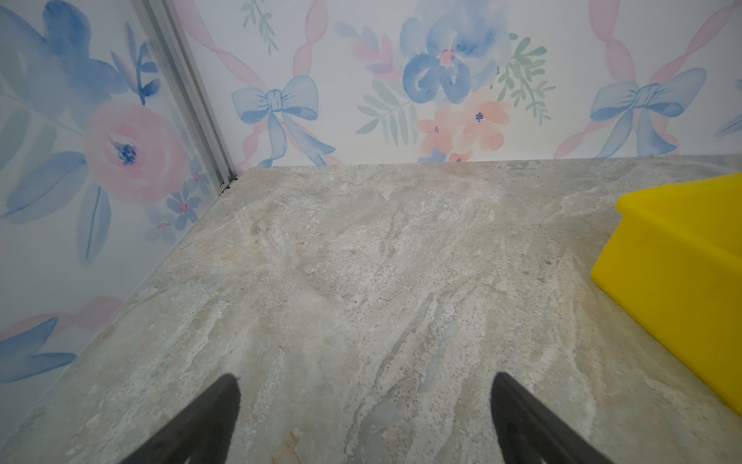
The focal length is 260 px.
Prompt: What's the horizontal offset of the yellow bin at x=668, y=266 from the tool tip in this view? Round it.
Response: 20 cm to the right, roughly.

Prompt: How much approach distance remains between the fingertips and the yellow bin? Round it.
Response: 8 cm ahead.

